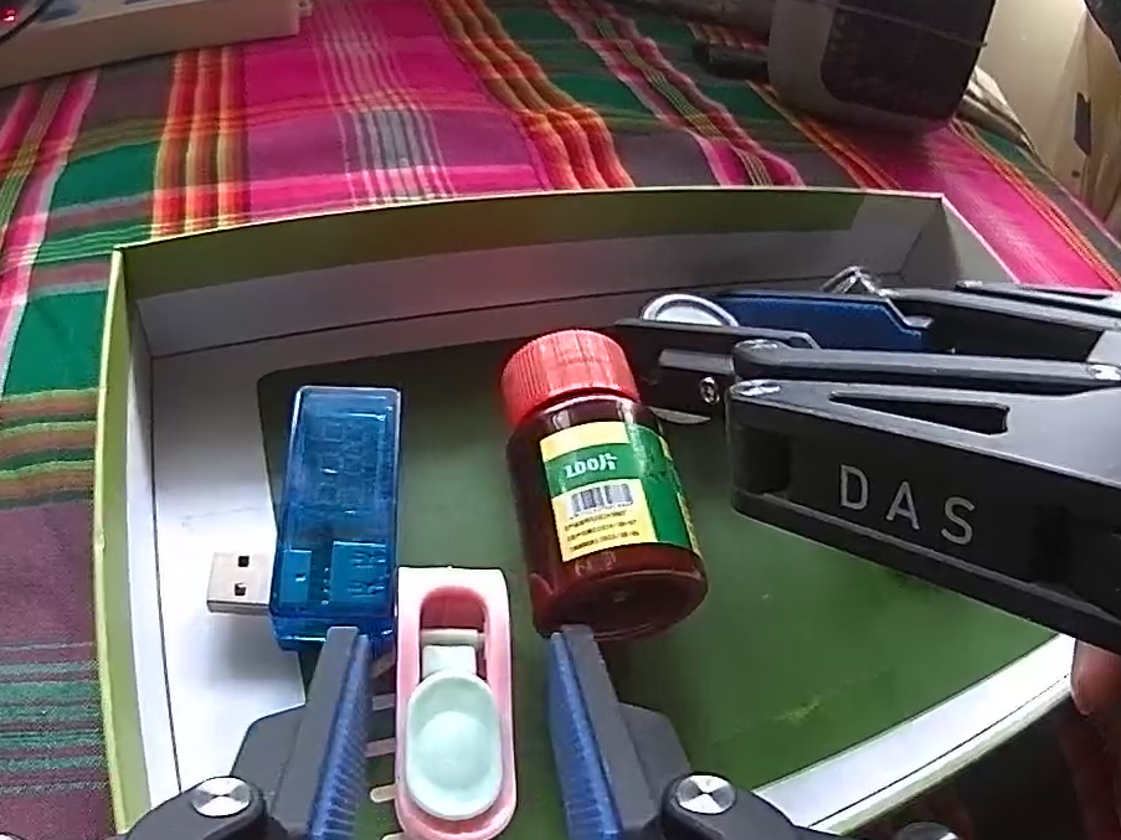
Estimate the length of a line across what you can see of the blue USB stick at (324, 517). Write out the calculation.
True size ≈ 2.1 cm
Edges: (280, 516), (397, 520)
Apparent size = √((397 - 280)² + (520 - 516)²) = 117 px
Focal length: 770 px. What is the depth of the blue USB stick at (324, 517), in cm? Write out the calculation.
Depth = focal length · true size / apparent size = 770 · 2.1 / 117 = 13.8 cm
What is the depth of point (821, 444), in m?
0.086
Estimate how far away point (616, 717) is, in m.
0.094
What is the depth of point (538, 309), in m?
0.195
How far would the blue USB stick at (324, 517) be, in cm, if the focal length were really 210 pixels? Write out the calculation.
Depth = focal length · true size / apparent size = 210 · 2.1 / 117 = 3.8 cm
